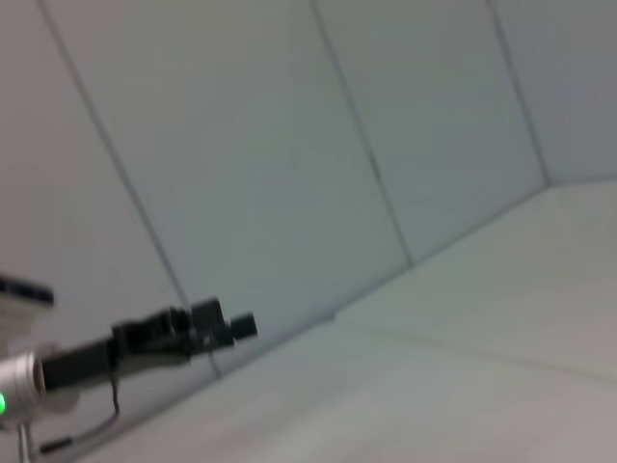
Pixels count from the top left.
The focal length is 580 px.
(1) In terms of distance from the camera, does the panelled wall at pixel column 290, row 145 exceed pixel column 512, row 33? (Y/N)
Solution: N.
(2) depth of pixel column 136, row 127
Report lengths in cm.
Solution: 79.9 cm.
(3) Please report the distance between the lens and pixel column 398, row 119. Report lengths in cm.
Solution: 100.9 cm.
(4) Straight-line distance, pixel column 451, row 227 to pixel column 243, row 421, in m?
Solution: 0.554 m.
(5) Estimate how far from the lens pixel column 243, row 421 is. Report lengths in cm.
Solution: 71.2 cm.
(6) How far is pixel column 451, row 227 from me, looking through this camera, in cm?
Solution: 108.0 cm.
